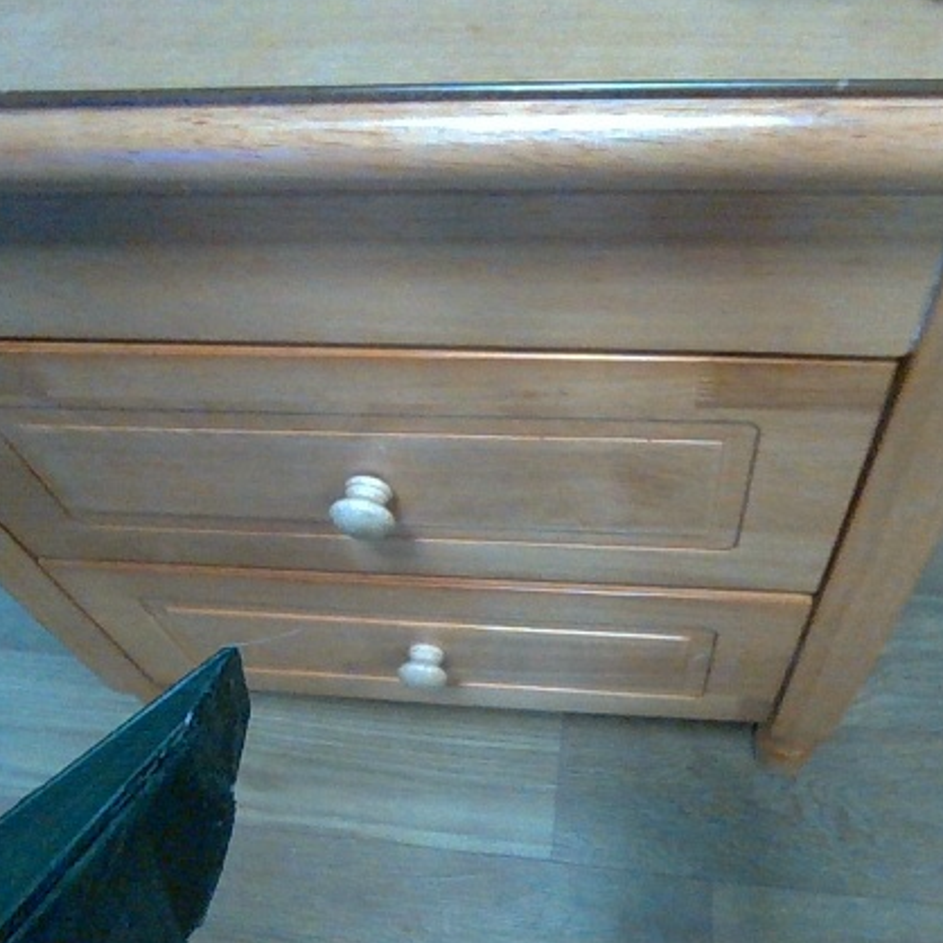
the wide wooden drawer near x=761, y=274 distance from lens (metres) = 0.24
hand lateral shift for the round knob near x=359, y=515 (metres; use signs: + is right) = -0.07
the wide wooden drawer near x=761, y=274 lateral displacement from the fingertips (metres; use signs: + is right) = +0.06
fingertip approach offset of the round knob near x=359, y=515 (metres) = 0.20
